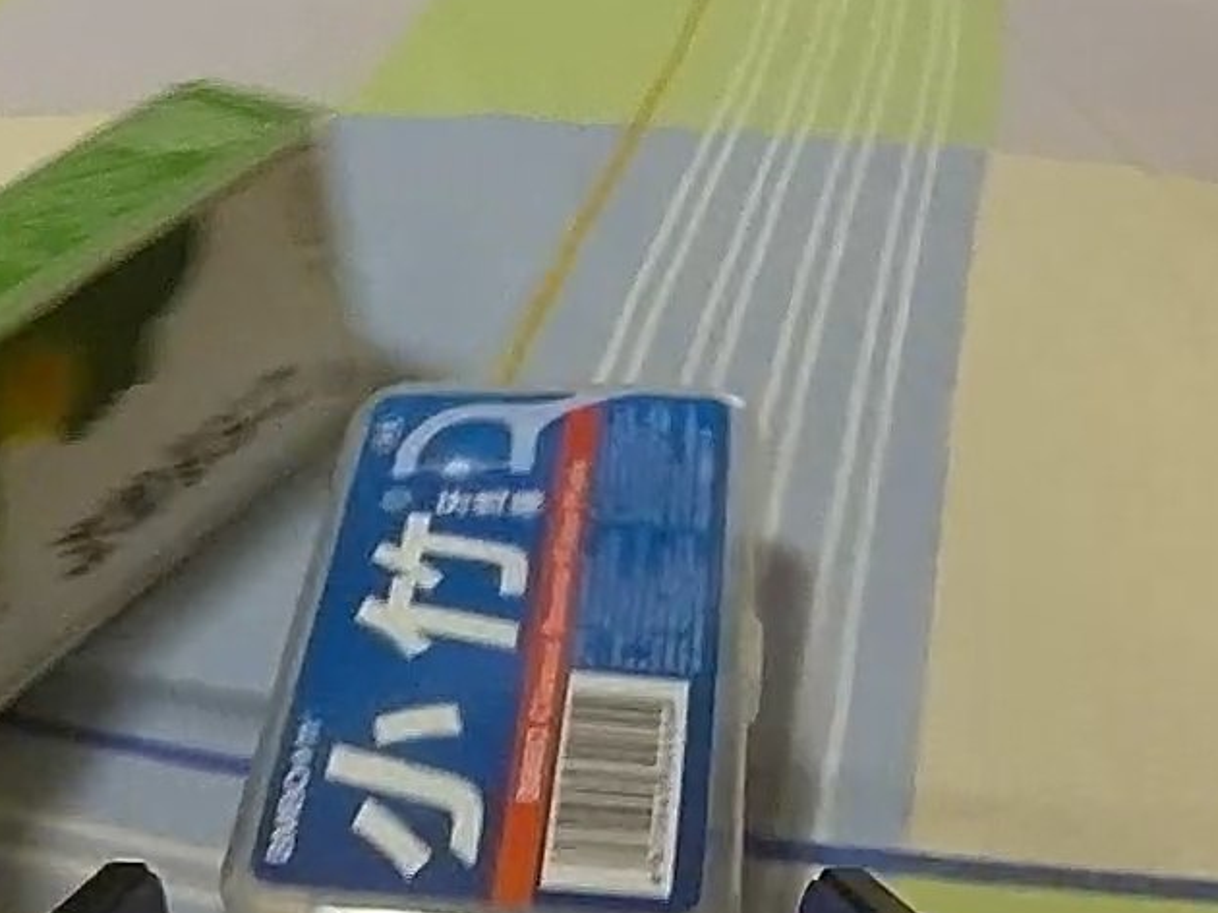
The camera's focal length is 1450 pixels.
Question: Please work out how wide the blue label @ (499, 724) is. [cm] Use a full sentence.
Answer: The breadth of the blue label @ (499, 724) is about 4.8 cm.

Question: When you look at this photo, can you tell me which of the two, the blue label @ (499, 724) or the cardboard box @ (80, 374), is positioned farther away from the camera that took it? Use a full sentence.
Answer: As for the blue label @ (499, 724) and the cardboard box @ (80, 374), the farther away is the cardboard box.

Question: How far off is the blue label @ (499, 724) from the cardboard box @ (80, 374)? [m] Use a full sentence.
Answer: The direct distance between the cardboard box @ (80, 374) and the blue label @ (499, 724) works out to 0.077 m.

